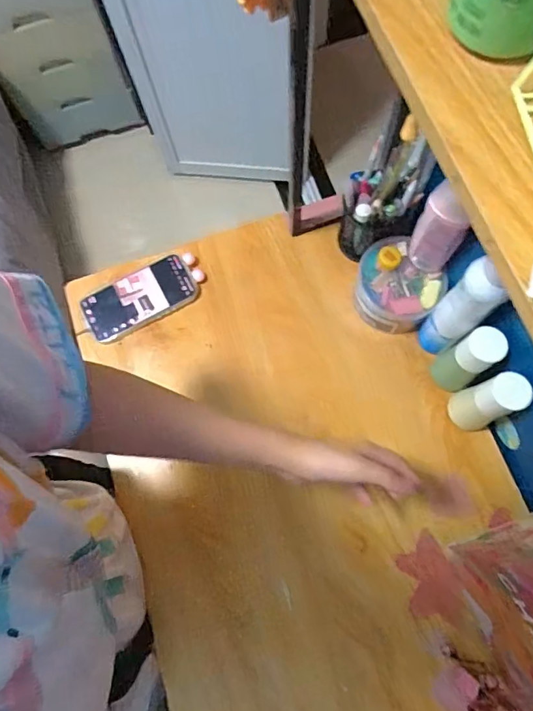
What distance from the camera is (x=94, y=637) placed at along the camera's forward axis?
0.287 metres

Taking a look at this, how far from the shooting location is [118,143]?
1900 mm

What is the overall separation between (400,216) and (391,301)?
0.114m

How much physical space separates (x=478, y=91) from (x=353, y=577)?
57.3cm

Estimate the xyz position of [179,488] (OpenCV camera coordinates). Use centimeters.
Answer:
(-12.3, 18.6, 66.6)

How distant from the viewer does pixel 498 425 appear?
0.632 m

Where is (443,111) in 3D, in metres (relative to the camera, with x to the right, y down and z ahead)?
(0.094, -0.129, 0.247)

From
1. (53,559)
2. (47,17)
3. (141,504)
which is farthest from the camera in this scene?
(47,17)

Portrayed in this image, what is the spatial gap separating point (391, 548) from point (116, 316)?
51.0 cm

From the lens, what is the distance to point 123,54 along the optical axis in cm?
170.1

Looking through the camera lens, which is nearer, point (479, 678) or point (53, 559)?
point (53, 559)

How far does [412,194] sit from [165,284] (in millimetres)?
373

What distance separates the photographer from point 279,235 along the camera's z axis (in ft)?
2.432

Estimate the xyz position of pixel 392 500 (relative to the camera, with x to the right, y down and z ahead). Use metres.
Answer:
(0.169, 0.195, 0.629)

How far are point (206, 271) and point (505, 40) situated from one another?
0.540 m

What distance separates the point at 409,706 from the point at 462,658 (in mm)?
84

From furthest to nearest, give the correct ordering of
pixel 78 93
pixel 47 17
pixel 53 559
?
pixel 78 93 → pixel 47 17 → pixel 53 559

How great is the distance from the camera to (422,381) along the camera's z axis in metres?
0.683

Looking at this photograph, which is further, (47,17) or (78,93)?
(78,93)

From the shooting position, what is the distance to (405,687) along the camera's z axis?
562mm

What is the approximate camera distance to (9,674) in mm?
206

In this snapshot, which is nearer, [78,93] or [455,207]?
[455,207]

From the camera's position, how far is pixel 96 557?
12.86 inches
